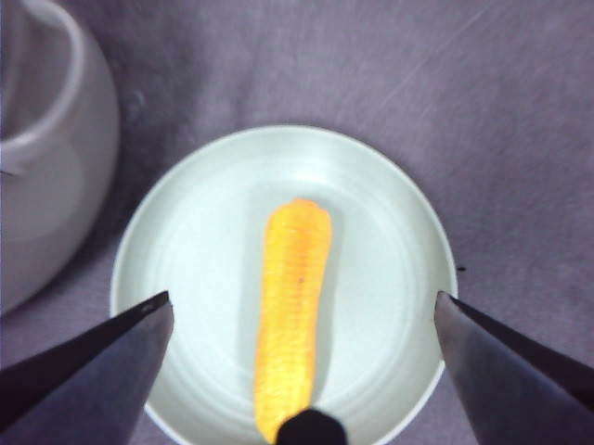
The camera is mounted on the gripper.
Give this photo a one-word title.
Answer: Tabletop
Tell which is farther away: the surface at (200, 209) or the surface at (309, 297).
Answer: surface at (200, 209)
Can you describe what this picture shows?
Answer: A long yellow-orange object lies on a pale green plate on a dark surface, with part of a grey container at the upper left and dark gripper parts at the bottom.
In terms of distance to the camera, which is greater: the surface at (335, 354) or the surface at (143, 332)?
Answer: surface at (335, 354)
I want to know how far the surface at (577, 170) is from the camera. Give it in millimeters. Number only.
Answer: 280
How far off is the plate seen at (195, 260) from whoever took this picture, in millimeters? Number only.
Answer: 268
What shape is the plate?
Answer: The plate is round.
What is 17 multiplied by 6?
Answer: 17 multiplied by 6 is 102.
